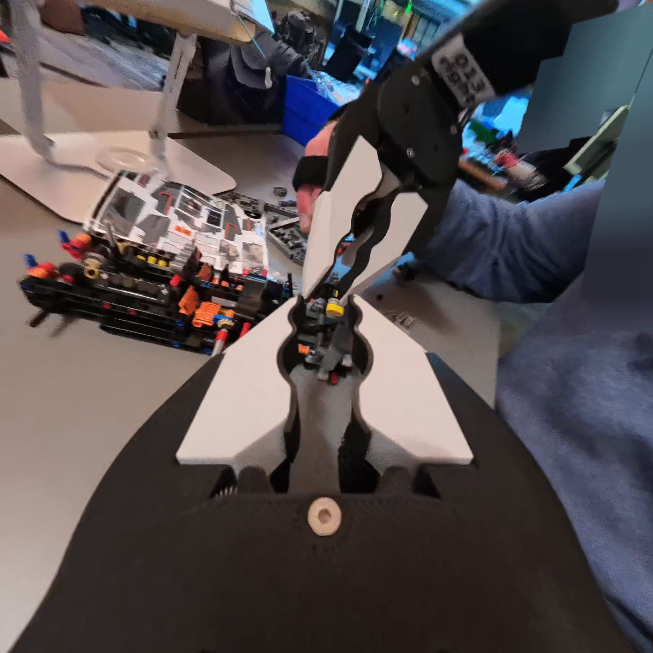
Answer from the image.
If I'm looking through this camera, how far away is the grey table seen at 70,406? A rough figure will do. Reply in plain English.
The distance between the lens and the grey table seen at 70,406 is 17 cm.
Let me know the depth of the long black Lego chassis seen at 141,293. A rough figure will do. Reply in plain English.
The camera is separated from the long black Lego chassis seen at 141,293 by 20 cm.
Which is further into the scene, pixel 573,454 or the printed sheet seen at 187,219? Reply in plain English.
Of pixel 573,454 and the printed sheet seen at 187,219, the one with the larger depth is the printed sheet seen at 187,219.
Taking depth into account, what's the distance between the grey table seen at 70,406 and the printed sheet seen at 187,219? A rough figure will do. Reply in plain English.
Measured point to point, the grey table seen at 70,406 and the printed sheet seen at 187,219 are 22 cm apart.
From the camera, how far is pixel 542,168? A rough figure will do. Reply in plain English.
The z-distance from the camera to pixel 542,168 is 161 cm.
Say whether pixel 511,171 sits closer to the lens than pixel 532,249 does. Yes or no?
no
